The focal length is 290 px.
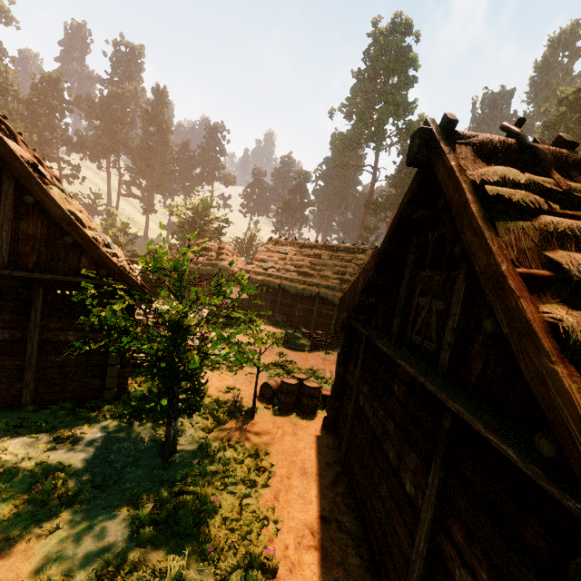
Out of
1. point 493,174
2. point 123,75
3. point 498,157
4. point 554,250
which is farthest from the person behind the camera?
point 123,75

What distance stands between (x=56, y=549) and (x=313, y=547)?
427 centimetres

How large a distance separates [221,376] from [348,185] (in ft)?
210

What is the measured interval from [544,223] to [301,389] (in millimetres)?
8695

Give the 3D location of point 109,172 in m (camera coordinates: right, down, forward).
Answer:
(-41.30, -26.81, 66.25)

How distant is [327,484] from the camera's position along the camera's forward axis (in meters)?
7.03

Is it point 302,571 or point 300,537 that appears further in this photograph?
point 300,537

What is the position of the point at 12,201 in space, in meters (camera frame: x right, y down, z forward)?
(-7.15, -2.30, 7.46)

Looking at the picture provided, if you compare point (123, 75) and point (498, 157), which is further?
point (123, 75)

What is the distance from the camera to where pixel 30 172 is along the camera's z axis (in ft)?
23.7

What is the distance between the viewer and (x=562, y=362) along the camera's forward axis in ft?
7.51

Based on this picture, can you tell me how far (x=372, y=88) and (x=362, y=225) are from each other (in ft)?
88.6

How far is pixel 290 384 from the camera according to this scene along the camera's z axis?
10.2 meters

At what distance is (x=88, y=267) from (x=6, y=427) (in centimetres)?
439

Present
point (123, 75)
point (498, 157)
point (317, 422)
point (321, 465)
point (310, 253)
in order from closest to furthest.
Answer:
point (498, 157)
point (321, 465)
point (317, 422)
point (310, 253)
point (123, 75)

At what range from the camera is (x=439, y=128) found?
5.07 metres

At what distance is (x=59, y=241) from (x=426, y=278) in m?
9.56

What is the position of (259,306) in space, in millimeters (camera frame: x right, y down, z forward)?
(-2987, 1515, 27703)

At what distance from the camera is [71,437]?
7148mm

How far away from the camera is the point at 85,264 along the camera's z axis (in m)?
8.55

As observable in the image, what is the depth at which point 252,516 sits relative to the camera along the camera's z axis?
5793mm

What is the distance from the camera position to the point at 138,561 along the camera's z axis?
15.0 ft

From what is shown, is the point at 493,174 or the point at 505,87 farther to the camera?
the point at 505,87
